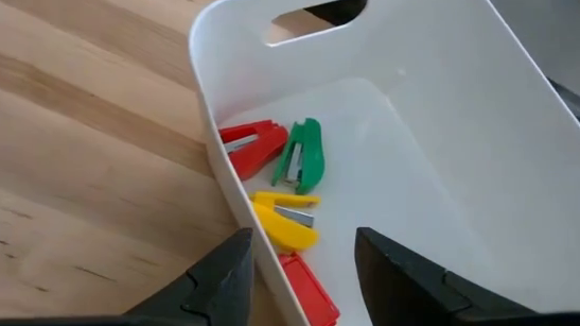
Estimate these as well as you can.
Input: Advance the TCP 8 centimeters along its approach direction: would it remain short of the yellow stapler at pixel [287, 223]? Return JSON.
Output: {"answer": false}
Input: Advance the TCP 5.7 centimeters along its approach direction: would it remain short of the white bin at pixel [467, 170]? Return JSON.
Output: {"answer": true}
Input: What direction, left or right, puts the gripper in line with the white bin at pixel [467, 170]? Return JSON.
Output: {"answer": "right"}
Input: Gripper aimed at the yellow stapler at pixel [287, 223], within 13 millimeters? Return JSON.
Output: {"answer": false}
